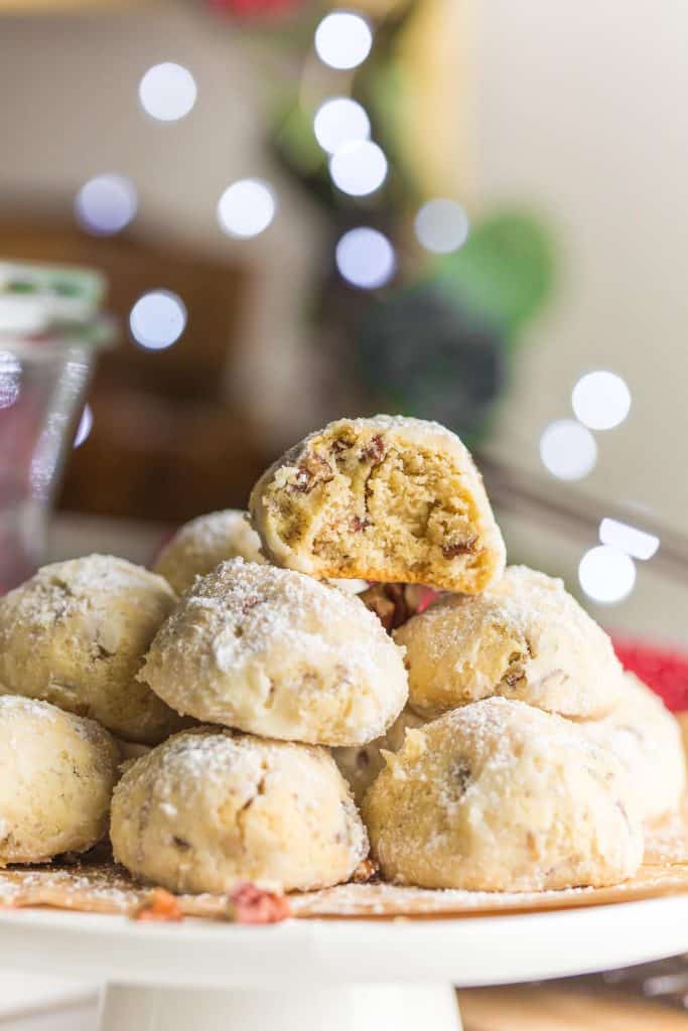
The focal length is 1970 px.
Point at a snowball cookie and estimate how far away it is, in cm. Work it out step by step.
Pixel: (504, 805)
Endpoints: (366, 797), (640, 814)
Span in pixels = √((640 - 366)² + (814 - 797)²) = 275 px
True span ≈ 4.0 cm
Depth = focal length × true span / span in pixels = 1970 × 4.0 / 275 = 28.7 cm
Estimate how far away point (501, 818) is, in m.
0.28
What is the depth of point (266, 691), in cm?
28.5
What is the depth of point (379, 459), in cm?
30.4
